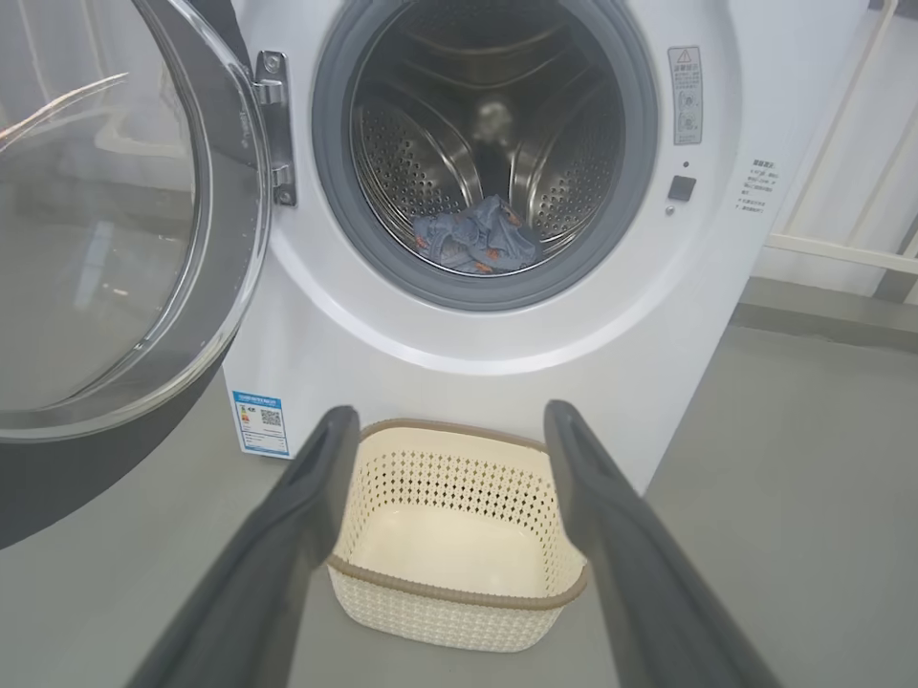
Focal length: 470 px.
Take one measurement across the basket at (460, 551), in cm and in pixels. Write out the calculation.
Physical span ≈ 23.2 cm
Opposite edges: (441, 644), (487, 431)
Apparent span = √((487 - 441)² + (644 - 431)²) = 218 px
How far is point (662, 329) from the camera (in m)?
0.501
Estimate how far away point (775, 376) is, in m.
1.079
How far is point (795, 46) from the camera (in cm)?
36.2
